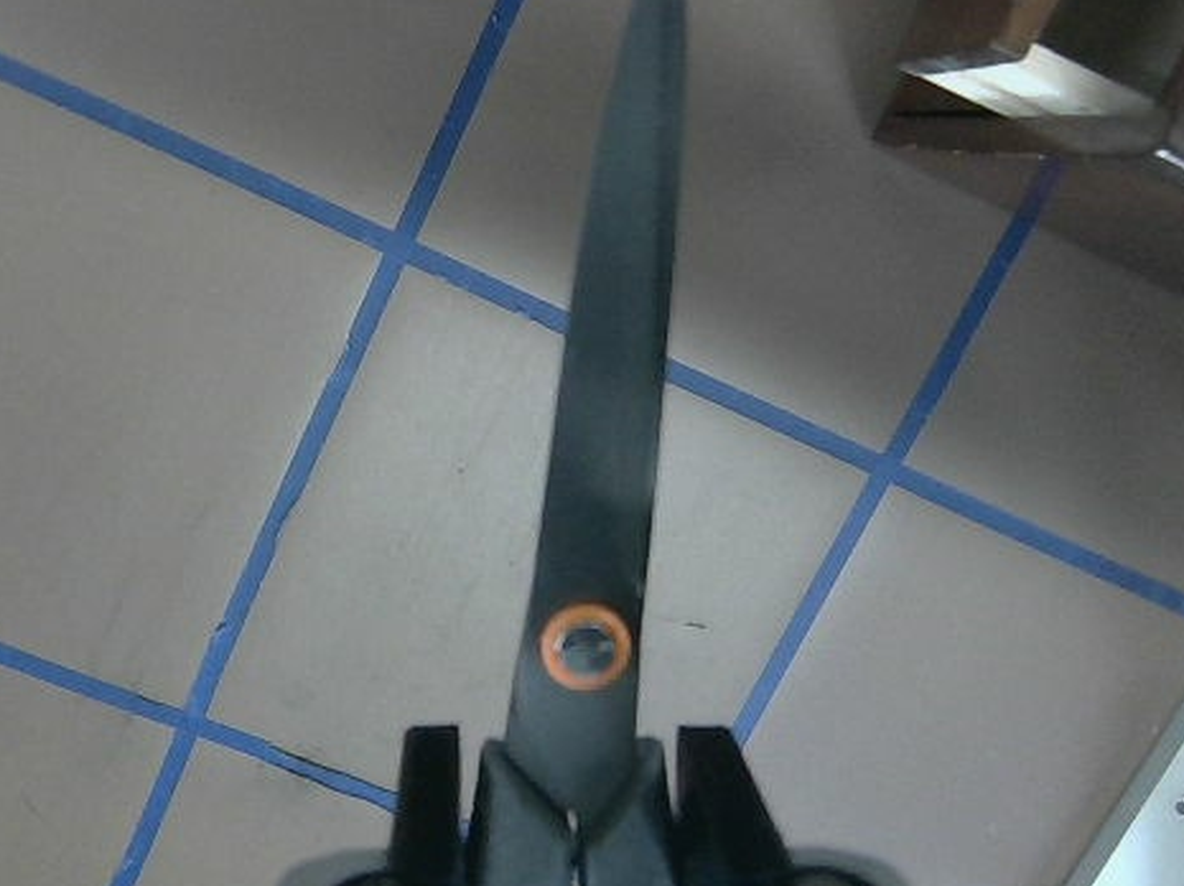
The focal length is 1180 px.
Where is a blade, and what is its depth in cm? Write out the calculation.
Position in the image: (566, 729)
Edge pixels: (566, 809), (624, 35)
Span in pixels = sqrt((624 - 566)^2 + (809 - 35)^2) = 776 px
Real span: about 9.1 cm
Depth = focal length * real span / span in pixels = 1180 * 9.1 / 776 = 13.8 cm
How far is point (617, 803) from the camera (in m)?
0.141
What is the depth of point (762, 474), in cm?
52.5
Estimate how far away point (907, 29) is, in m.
0.481
